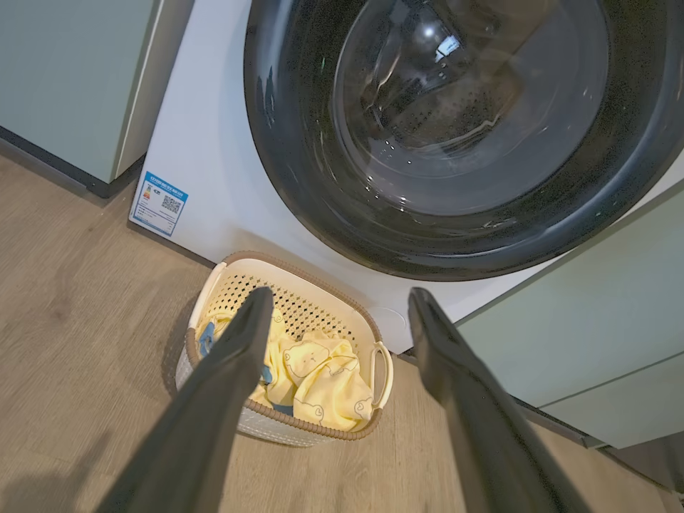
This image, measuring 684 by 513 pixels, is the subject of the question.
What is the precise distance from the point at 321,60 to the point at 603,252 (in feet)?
1.59

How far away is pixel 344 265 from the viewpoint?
0.60m

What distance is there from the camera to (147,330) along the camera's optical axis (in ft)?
1.76

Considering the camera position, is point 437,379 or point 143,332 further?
point 143,332

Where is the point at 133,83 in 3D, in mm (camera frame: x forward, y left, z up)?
(428, 262, 218)

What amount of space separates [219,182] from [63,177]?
1.104 ft

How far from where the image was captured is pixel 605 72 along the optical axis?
1.153ft

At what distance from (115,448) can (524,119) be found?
0.65 metres

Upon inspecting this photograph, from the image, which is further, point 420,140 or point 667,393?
point 667,393

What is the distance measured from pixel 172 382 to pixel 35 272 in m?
0.26

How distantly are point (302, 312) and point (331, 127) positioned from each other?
331mm

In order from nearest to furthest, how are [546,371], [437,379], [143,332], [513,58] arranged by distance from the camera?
[437,379]
[513,58]
[143,332]
[546,371]

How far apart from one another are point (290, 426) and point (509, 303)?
42.2 centimetres

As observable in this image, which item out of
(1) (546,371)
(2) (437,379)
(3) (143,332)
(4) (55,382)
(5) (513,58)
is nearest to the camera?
(2) (437,379)

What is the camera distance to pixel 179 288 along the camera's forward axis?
60.5 cm

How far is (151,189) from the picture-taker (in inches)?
21.40

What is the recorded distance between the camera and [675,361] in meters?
0.69

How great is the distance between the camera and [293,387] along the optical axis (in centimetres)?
52.7

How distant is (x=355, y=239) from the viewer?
0.50m

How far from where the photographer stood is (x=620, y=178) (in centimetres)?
39.8

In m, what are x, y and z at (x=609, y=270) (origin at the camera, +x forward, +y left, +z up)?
(0.540, -0.420, -0.022)

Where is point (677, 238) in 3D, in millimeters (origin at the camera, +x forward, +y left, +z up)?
(484, -483, 26)

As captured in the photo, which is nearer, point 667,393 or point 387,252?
point 387,252
